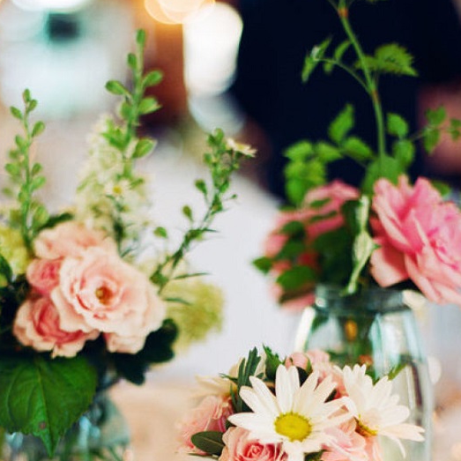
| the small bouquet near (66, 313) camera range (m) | 0.987 |
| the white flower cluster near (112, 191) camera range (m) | 1.025 |
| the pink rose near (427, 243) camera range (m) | 1.035 |
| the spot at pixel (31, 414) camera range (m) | 0.994 |
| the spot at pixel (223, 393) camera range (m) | 0.968 |
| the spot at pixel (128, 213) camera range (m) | 1.033 |
